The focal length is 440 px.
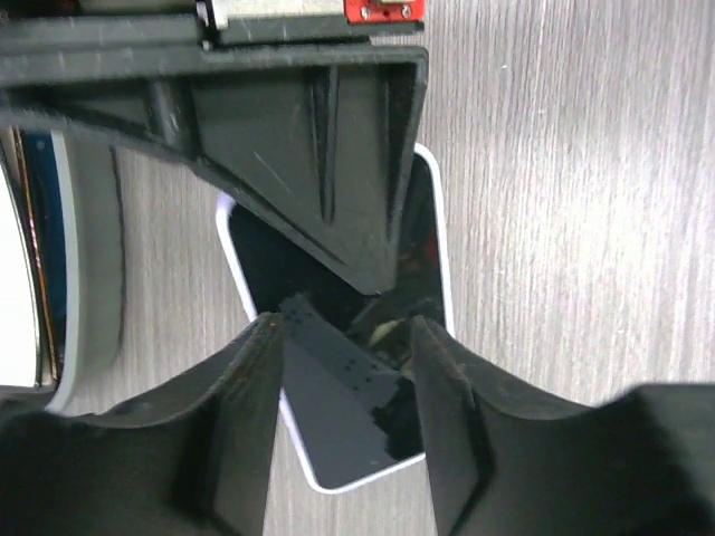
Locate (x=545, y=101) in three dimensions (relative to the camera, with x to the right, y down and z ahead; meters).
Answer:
(0.107, -0.097, 0.249)

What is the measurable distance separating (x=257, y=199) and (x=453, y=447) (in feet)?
0.253

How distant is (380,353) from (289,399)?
0.039m

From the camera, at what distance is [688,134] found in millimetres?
234

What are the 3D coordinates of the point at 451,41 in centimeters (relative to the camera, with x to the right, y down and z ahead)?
(5.5, -13.5, 25.8)

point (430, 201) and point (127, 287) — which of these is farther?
point (127, 287)

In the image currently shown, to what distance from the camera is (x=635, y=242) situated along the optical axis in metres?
0.245

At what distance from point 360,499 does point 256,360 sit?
0.246 m

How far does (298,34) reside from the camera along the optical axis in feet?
0.304

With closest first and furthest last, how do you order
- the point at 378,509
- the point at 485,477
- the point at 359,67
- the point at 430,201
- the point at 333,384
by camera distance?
the point at 485,477, the point at 359,67, the point at 430,201, the point at 333,384, the point at 378,509

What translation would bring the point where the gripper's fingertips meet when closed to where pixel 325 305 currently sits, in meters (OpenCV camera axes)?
(-0.008, -0.006, 0.006)

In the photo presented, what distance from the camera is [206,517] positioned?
0.072m

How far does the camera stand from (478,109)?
0.258 metres

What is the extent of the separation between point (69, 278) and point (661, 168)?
0.351m

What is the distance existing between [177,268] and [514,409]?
29.5 cm

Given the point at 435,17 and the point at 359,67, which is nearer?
the point at 359,67

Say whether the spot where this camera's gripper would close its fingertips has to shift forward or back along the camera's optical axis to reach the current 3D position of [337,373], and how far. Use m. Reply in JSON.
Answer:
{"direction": "forward", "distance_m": 0.020}

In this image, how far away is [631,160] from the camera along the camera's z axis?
0.241m

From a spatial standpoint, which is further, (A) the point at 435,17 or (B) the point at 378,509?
(B) the point at 378,509

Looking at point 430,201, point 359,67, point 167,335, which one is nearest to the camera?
point 359,67

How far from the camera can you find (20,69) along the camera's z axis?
8.0 cm

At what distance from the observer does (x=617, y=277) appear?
24.9 cm

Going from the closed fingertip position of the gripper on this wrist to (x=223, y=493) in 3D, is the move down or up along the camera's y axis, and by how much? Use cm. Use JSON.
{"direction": "down", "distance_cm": 2.1}

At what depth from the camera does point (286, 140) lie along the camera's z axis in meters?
0.114

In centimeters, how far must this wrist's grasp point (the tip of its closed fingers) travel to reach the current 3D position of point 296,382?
3.5

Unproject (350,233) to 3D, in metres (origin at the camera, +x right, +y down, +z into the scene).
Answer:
(-0.003, -0.011, 0.136)

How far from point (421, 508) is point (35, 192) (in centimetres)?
32.9
